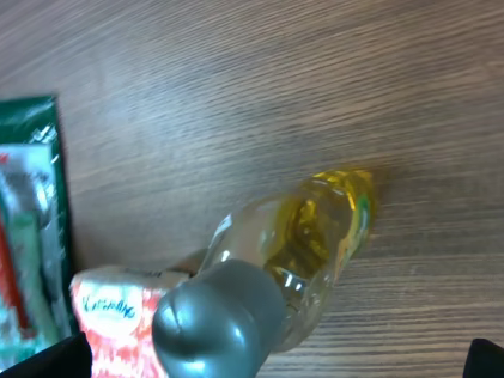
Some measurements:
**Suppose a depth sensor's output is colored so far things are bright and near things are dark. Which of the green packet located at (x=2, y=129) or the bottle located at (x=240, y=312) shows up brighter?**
The green packet.

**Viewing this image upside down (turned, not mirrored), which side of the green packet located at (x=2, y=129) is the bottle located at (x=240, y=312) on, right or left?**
Left.

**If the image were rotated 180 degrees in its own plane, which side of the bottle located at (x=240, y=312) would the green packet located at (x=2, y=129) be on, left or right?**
Right.

